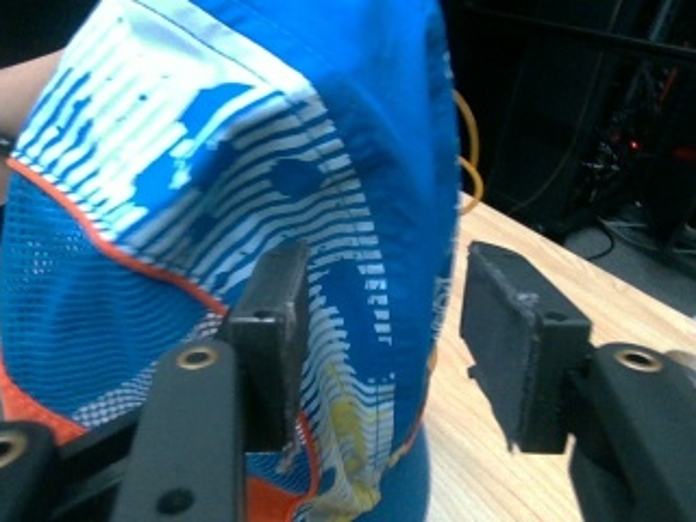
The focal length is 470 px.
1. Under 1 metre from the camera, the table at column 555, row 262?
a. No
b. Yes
b
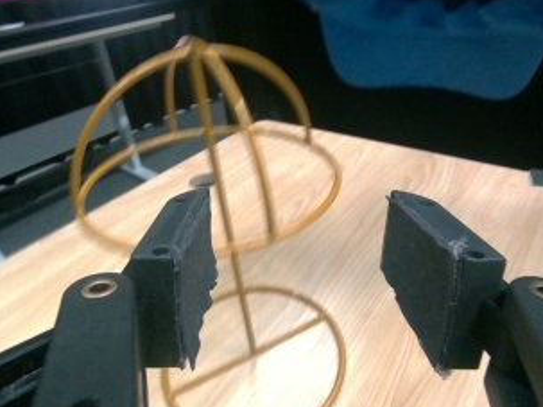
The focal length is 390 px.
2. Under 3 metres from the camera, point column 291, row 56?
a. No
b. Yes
b
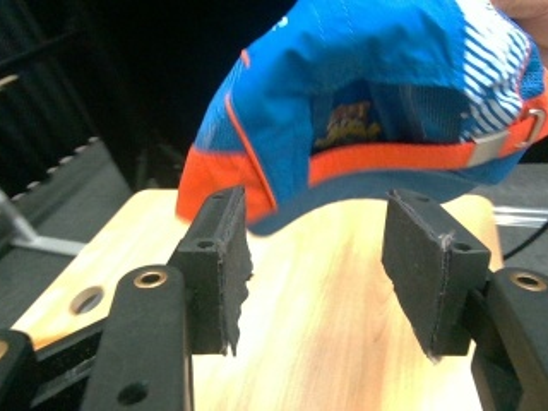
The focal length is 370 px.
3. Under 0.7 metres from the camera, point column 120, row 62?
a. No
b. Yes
a
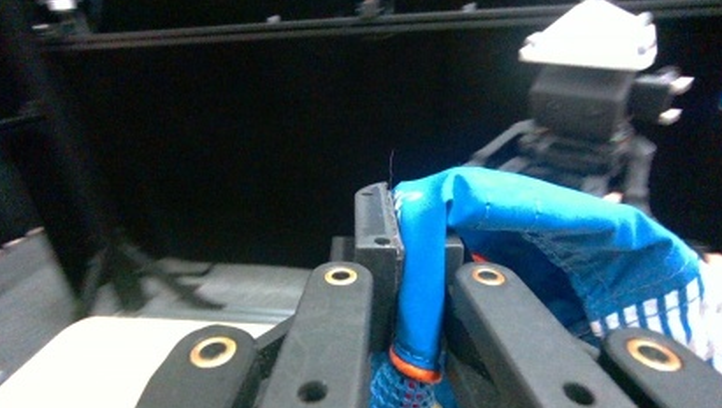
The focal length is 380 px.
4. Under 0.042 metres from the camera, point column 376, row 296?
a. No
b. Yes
a
